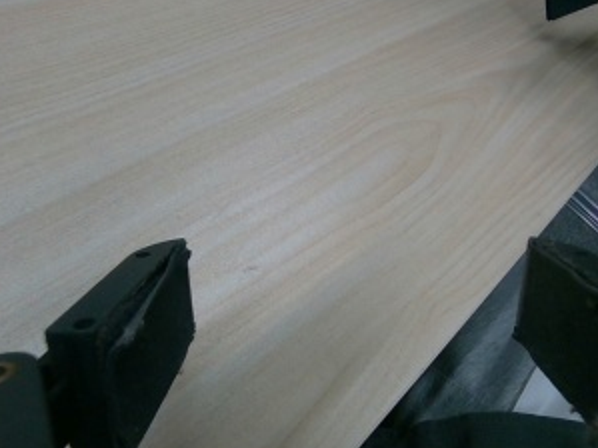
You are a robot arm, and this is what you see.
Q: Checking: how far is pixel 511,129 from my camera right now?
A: 211 millimeters
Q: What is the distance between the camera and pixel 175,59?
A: 174 millimeters
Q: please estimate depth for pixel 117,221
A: 133 millimeters
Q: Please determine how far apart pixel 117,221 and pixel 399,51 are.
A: 162 millimeters
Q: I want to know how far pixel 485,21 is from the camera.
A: 262 millimeters
